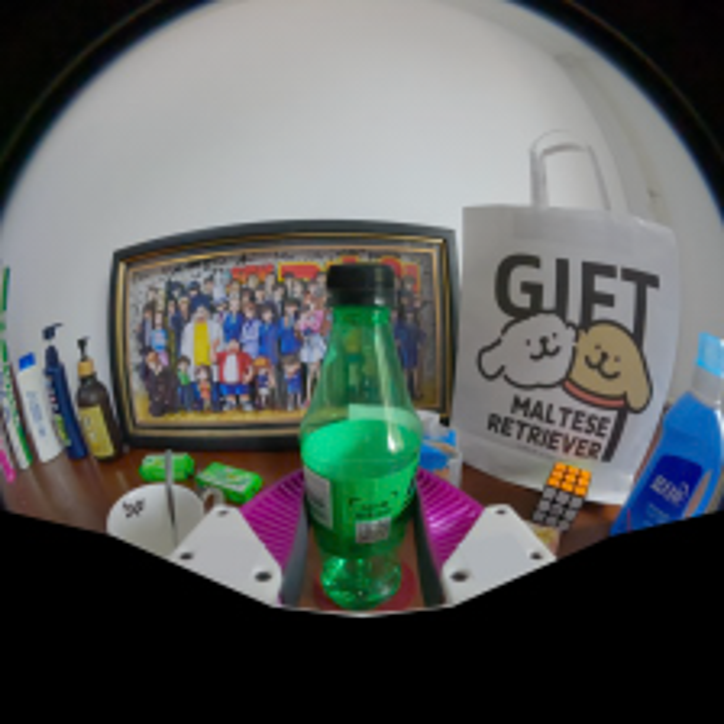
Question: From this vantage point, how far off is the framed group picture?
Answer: Approximately 39.3 centimeters

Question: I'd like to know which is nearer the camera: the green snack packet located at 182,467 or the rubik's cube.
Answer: The rubik's cube

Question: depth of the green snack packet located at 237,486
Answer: Approximately 29.4 centimeters

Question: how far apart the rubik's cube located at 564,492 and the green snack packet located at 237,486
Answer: Approximately 37.2 centimeters

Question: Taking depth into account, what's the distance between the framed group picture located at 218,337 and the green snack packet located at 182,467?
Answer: Approximately 20.3 centimeters

